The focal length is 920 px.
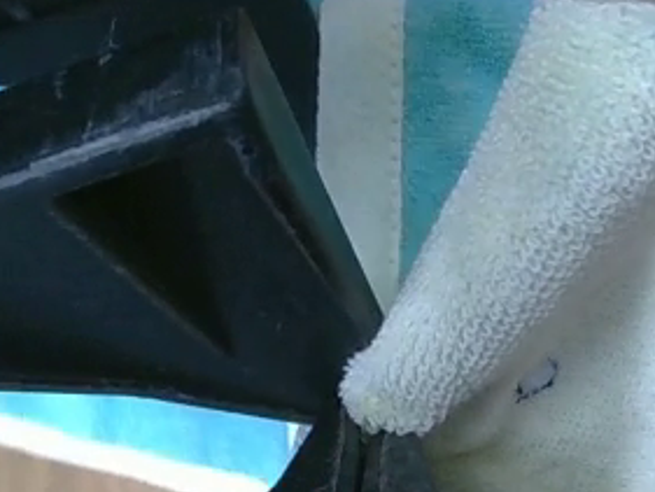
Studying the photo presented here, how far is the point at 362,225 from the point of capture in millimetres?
185

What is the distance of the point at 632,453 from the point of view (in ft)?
0.515

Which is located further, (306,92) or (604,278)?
(306,92)

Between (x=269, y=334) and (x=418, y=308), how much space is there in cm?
2.2

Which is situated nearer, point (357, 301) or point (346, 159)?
point (357, 301)

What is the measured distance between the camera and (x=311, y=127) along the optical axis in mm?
191

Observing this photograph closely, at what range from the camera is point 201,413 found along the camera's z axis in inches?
9.04

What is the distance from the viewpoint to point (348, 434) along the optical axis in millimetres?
130

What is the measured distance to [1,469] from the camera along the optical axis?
267mm

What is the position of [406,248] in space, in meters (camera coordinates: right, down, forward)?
(0.016, 0.001, 0.182)

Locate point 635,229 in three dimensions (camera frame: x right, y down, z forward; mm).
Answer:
(48, -3, 138)

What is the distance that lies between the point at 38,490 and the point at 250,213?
0.588 feet

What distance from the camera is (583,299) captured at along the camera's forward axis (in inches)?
5.59

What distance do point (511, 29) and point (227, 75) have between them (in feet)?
0.305

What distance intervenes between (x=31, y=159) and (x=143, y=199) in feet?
0.062

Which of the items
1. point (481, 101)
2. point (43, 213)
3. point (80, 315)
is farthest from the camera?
point (481, 101)

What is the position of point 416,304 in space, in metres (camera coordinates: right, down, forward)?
(0.013, 0.009, 0.135)

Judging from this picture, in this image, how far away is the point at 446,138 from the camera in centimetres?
17.7

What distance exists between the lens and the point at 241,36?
0.098 m

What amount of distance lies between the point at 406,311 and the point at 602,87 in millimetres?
43

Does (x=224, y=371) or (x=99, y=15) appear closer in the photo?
(x=224, y=371)

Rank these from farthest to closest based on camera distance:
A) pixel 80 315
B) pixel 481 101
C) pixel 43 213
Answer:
pixel 481 101 → pixel 80 315 → pixel 43 213

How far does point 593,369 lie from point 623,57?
0.053 metres
